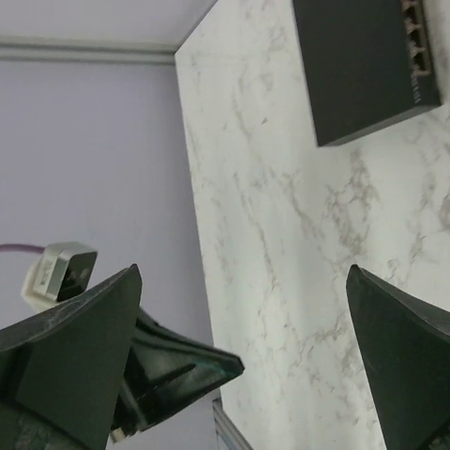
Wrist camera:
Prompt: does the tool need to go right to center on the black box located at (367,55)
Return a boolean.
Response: True

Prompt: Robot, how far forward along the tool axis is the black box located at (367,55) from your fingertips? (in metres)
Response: About 0.167 metres.

